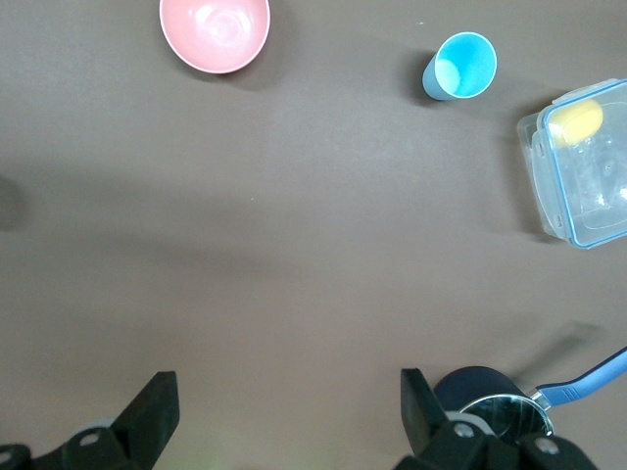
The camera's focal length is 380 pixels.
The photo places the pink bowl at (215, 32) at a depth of 50 cm.
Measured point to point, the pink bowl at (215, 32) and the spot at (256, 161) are 18 cm apart.
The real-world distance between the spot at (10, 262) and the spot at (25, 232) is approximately 6 cm.
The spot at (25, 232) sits 56 cm from the camera.
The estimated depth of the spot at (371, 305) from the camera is 60 cm.
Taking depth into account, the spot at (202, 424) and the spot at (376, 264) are 40 cm apart.
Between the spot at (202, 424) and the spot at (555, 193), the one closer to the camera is the spot at (555, 193).
